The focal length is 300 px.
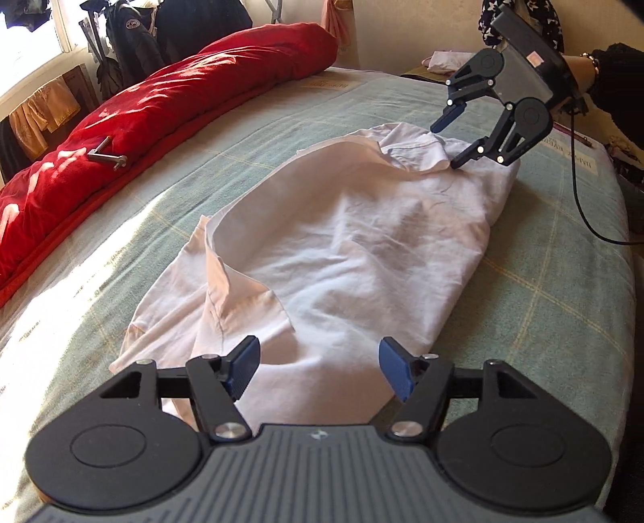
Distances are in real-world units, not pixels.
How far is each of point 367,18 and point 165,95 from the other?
5.283ft

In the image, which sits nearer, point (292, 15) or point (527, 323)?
point (527, 323)

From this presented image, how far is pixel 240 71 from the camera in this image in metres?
0.600

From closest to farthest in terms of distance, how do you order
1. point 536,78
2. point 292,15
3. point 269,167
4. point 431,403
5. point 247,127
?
point 431,403 → point 536,78 → point 269,167 → point 247,127 → point 292,15

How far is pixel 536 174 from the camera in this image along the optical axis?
0.342 meters

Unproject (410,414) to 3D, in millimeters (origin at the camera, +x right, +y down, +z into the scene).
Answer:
(22, 35, 65)

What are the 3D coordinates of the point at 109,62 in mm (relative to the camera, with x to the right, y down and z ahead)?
(-1154, -1155, 1037)

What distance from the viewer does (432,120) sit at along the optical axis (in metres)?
0.472

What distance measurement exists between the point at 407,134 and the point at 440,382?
0.413m

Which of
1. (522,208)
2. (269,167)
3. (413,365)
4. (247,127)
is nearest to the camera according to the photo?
(413,365)

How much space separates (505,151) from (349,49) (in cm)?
196.2

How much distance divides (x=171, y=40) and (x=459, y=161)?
2137mm

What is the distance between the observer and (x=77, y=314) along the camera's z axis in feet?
0.971

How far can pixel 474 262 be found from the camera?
9.64 inches

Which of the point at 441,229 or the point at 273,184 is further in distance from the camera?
the point at 273,184

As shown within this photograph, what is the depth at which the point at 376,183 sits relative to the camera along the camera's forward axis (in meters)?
0.332

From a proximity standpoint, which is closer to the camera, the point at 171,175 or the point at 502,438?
the point at 502,438

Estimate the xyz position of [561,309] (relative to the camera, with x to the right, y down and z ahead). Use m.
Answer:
(0.223, 0.035, 0.207)

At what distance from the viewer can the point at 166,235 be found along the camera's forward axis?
14.13 inches

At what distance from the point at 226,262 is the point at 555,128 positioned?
726 mm

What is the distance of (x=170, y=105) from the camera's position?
517 mm

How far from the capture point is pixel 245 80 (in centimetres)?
62.2

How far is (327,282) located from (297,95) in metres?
0.599
